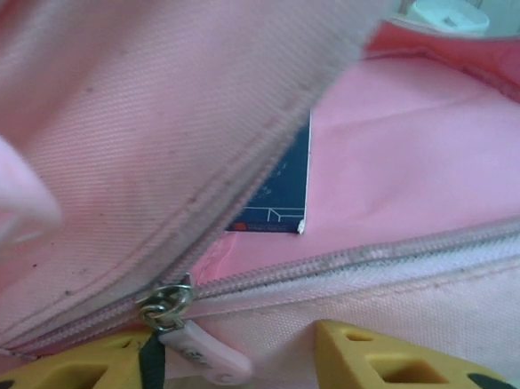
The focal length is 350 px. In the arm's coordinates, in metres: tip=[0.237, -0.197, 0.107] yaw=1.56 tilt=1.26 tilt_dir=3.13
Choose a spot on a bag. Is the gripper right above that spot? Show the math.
Bag: at (151, 133)
Where the gripper would land: (234, 337)
Gap right in the picture ≈ -0.018 m
Gap up in the picture ≈ 0.017 m
Picture right, in the arm's axes = (cos(yaw), sin(yaw)) = (cos(1.56), sin(1.56)) = (0.011, 1.000)
Picture up, in the arm's axes = (-sin(yaw), cos(yaw)) = (-1.000, 0.011)
Move = gap right × picture right + gap up × picture up = -0.018 × (0.011, 1.000) + 0.017 × (-1.000, 0.011) = (-0.017, -0.018) m
New position = tip + move = (0.237, -0.197) + (-0.017, -0.018) = (0.220, -0.215) m
Length of the move = √((-0.017)² + (-0.018)²) = 0.025 m
Lined up (within 0.02 m)? 0.025 ≥ 0.02, so no
